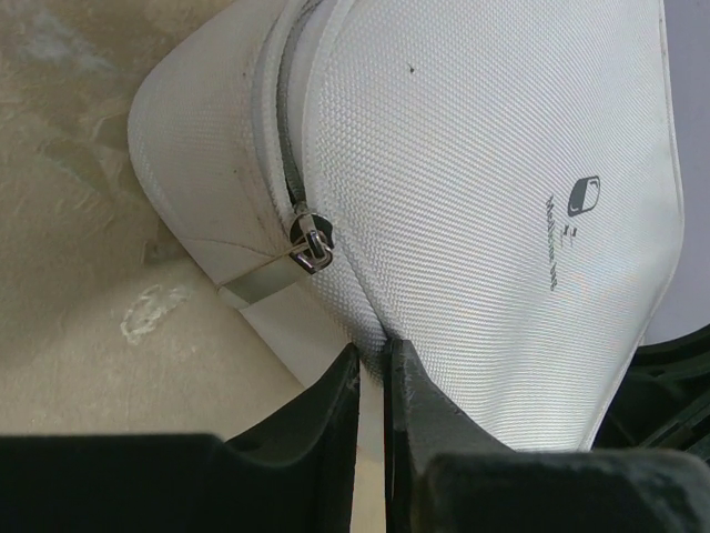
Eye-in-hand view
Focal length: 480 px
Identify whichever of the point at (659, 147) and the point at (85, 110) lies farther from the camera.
The point at (659, 147) is deeper.
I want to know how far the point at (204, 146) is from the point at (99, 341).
It comes to 7.9 centimeters.
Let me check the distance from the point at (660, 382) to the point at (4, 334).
Roughly 30.5 centimeters in a straight line.
